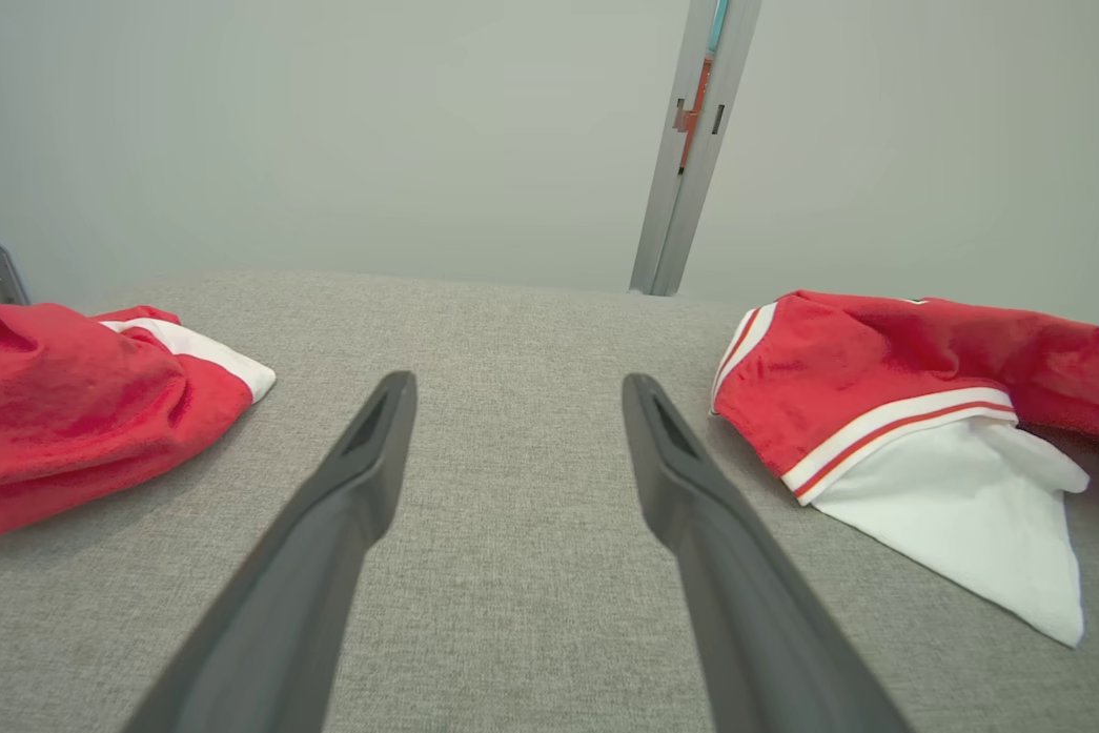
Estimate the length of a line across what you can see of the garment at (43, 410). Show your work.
Actual size ≈ 8.4 cm
Opposite edges: (3, 304), (78, 504)
Apparent size = √((78 − 3)² + (504 − 304)²) = 214 px
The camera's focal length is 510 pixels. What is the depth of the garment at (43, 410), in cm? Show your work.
Depth = focal length × actual size ÷ apparent size = 510 × 8.4 ÷ 214 = 20.0 cm
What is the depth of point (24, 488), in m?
0.185
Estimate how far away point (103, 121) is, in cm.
66.0
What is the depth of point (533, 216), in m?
0.717
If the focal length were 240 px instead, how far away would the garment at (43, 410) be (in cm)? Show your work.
Depth = focal length × actual size ÷ apparent size = 240 × 8.4 ÷ 214 = 9.4 cm
